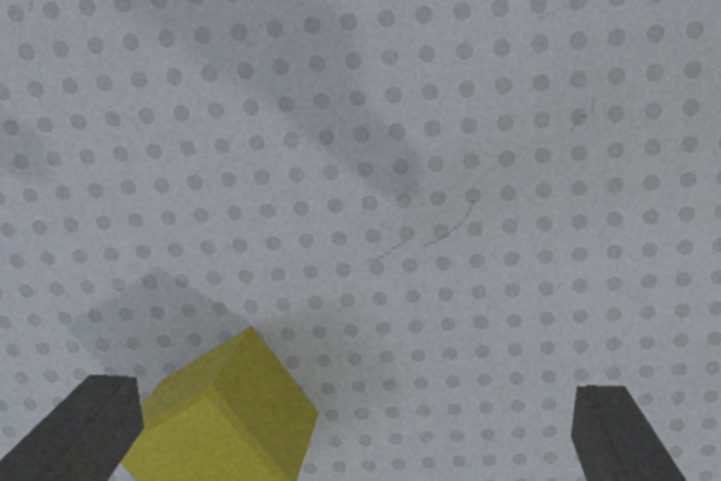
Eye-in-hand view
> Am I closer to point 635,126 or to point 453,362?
point 453,362
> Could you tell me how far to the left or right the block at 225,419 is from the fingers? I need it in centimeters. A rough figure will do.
3 centimetres left
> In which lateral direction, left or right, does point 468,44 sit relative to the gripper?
right
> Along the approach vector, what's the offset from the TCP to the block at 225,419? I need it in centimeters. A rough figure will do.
2 centimetres
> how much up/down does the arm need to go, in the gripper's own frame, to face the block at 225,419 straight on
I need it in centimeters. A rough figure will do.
2 centimetres down
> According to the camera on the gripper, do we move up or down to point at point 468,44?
up
